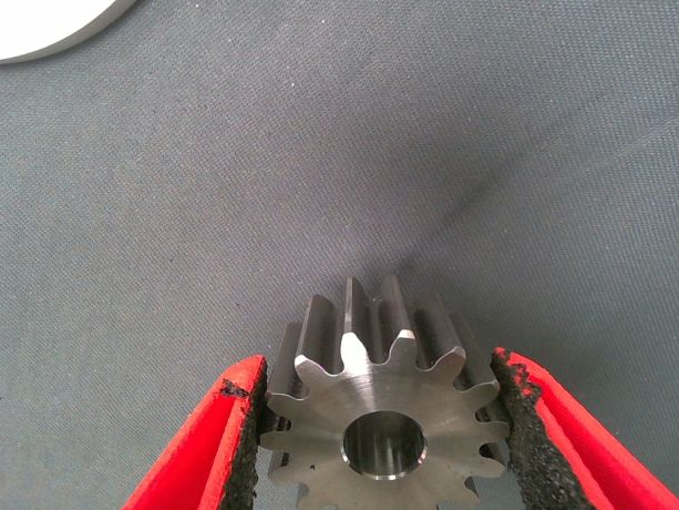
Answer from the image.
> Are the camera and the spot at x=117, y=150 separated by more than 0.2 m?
no
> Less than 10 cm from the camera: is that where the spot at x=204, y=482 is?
yes
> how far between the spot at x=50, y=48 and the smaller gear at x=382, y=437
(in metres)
0.118 m
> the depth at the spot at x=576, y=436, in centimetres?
6.8 cm
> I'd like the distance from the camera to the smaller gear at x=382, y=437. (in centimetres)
8.5 cm
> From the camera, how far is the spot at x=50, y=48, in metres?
0.102 m
